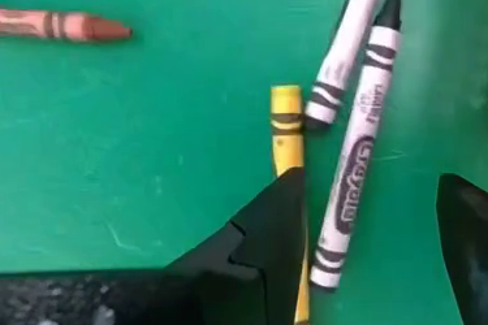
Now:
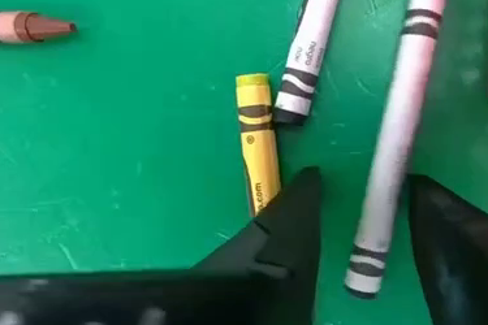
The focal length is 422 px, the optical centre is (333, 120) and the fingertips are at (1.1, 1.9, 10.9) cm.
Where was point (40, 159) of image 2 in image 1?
[92, 145]
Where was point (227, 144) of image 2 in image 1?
[259, 145]
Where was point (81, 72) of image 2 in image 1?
[135, 71]
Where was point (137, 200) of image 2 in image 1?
[178, 187]
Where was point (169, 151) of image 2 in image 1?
[209, 146]
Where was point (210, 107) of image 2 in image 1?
[247, 110]
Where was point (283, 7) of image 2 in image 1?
[321, 27]
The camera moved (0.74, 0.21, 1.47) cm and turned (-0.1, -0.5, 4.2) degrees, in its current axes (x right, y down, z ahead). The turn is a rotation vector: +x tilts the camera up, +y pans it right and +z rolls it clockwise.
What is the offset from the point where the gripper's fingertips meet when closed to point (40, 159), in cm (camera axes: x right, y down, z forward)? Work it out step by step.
Same point in image 1: (92, 145)
Lens distortion: small
With the camera's turn undone = (92, 145) rotated by (0.1, 0.5, -4.2) degrees = (99, 162)
Disparity in x = 99 − 40 = 59 px
Pixels from centre = 99 − 333 = -234 px
Depth = (focal length × move right − pixels from centre × move ahead) ÷ disparity = (422 × 0.74 − (-234) × 1.47) ÷ 59 = (312.28 − (-343.98)) ÷ 59 = 656.26 ÷ 59 = 11.1 cm
Right of the camera = (x − centre x) × depth ÷ focal length = (40 − 333) × 11.1 ÷ 422 = -7.7 cm
Down from the camera = (y − centre y) × depth ÷ focal length = (159 − 120) × 11.1 ÷ 422 = 1.0 cm
Offset = (right, down, depth) − fingertips = (-7.7, 1.0, 11.1) − (1.1, 1.9, 10.9) = (-8.8, -0.9, 0.2) cm
Between the fingers? no
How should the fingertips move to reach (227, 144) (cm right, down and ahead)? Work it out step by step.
Same point in image 1: (259, 145)
Lens distortion: small
With the camera's turn undone = (259, 145) rotated by (0.1, 0.5, -4.2) degrees = (265, 149)
Disparity in x = 265 − 227 = 38 px
Pixels from centre = 265 − 333 = -68 px
Depth = (focal length × move right − pixels from centre × move ahead) ÷ disparity = (422 × 0.74 − (-68) × 1.47) ÷ 38 = (312.28 − (-99.96)) ÷ 38 = 412.24 ÷ 38 = 10.8 cm
Right of the camera = (x − centre x) × depth ÷ focal length = (227 − 333) × 10.8 ÷ 422 = -2.7 cm
Down from the camera = (y − centre y) × depth ÷ focal length = (144 − 120) × 10.8 ÷ 422 = 0.6 cm
Offset = (right, down, depth) − fingertips = (-2.7, 0.6, 10.8) − (1.1, 1.9, 10.9) = (-3.8, -1.3, -0.1) cm
Between the fingers? maybe
